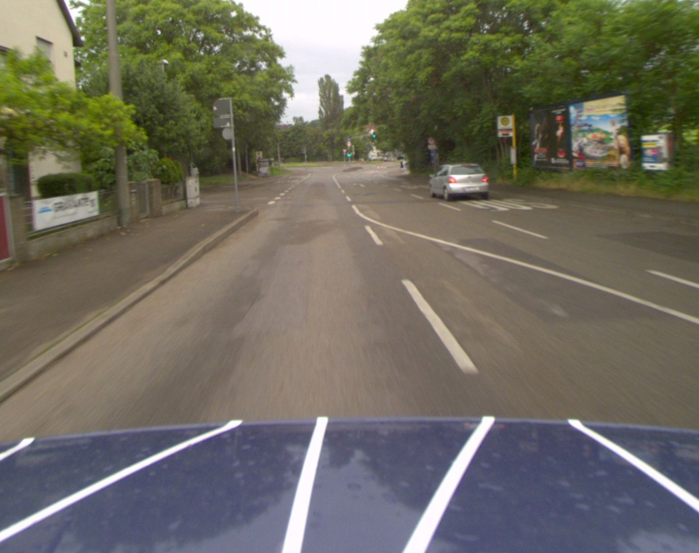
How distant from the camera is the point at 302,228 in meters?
13.2

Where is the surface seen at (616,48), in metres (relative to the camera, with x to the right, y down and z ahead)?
(7.94, -6.71, 13.94)

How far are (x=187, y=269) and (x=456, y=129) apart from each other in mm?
24653

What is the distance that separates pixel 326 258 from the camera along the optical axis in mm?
8948

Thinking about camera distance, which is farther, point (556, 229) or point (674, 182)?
point (674, 182)

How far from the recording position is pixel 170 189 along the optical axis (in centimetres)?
1670

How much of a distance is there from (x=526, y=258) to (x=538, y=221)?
5157mm

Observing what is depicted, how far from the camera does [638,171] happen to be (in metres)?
15.6

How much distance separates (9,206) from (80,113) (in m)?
3.95

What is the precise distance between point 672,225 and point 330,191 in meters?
20.1

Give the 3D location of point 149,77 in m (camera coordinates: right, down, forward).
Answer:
(-7.44, -7.27, 16.76)

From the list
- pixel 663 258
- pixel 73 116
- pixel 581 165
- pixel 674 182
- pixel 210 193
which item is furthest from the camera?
pixel 210 193

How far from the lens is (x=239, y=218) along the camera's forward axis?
14.5 m

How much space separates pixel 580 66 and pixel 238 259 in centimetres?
1476

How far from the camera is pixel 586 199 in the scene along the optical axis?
1702cm

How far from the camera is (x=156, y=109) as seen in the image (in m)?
16.6

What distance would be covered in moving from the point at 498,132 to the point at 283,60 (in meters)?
17.9

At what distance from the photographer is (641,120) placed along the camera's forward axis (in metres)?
14.9

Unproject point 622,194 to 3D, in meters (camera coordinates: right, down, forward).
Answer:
(8.58, -2.66, 15.77)

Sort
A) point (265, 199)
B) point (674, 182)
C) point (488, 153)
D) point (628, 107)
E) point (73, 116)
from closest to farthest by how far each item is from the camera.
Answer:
point (73, 116), point (674, 182), point (628, 107), point (265, 199), point (488, 153)

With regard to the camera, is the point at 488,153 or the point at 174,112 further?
the point at 488,153

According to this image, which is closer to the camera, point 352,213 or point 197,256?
point 197,256

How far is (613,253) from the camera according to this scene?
30.0 feet
